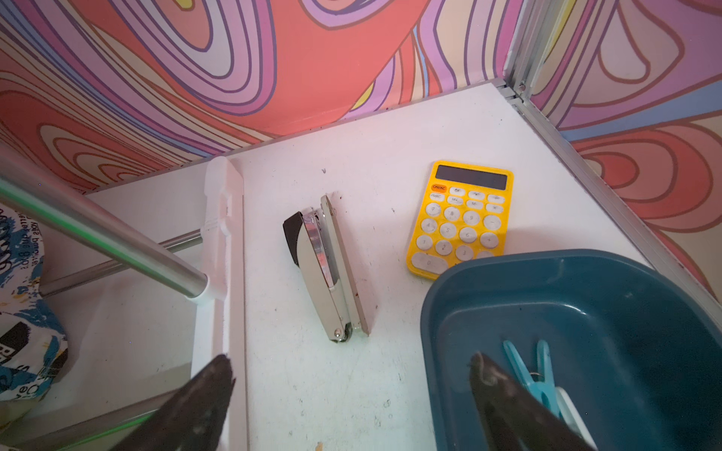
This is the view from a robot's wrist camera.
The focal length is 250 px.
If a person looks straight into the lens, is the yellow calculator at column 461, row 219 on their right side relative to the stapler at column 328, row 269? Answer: no
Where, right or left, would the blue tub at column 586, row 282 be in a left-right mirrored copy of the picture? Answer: left
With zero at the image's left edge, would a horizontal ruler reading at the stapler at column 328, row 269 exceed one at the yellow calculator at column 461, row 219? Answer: no
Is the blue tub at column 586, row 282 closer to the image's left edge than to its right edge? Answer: no
